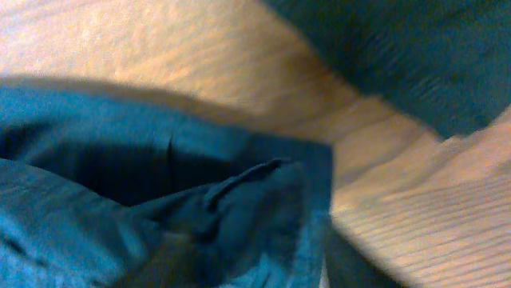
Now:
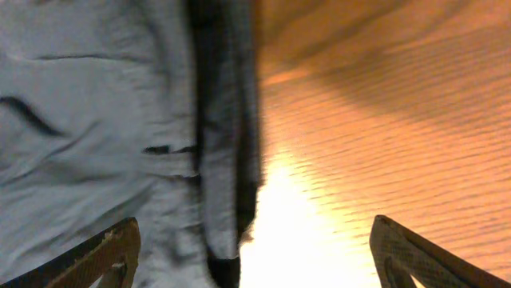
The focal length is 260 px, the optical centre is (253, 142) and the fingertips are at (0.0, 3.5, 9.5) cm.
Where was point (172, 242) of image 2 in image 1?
out of view
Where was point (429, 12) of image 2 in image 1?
[416, 166]
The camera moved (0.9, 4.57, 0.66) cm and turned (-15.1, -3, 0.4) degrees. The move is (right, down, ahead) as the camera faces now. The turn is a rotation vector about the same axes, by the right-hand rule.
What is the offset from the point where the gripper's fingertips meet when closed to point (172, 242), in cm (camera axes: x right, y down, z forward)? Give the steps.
In image 1: out of view, so can't triangulate
Depth ≈ 19.0 cm
Right of the camera = (x - centre x) · depth / focal length = (172 - 253) · 19.0 / 260 = -5.9 cm
Down from the camera = (y - centre y) · depth / focal length = (242 - 142) · 19.0 / 260 = 7.3 cm
From the fingertips = (right, down, depth) - fingertips = (-5.9, 7.3, 19.0) - (0.0, 3.5, 9.5) = (-5.9, 3.8, 9.5) cm
Is that point where the fingertips would close? no
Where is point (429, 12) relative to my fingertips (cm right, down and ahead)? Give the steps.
In image 1: (416, 166)
Lens distortion: small
Corrected for the turn = (416, 166) rotated by (15.1, 3, -0.4) degrees = (438, 95)
Disparity in y = 95 - 12 = 83 px
Pixels from centre = 95 - 142 = -47 px
Depth = (focal length · move down - pixels from centre · move ahead) / disparity = (260 · 4.57 - (-47) · 0.66) / 83 = (1188.2 - (-31.02)) / 83 = 1219.22 / 83 = 14.7 cm
Right of the camera ≈ 10.1 cm
Down from the camera ≈ -7.5 cm
From the fingertips = (right, down, depth) - fingertips = (10.1, -7.5, 14.7) - (0.0, 3.5, 9.5) = (10.1, -11.0, 5.2) cm
Is that point where the fingertips would close? no
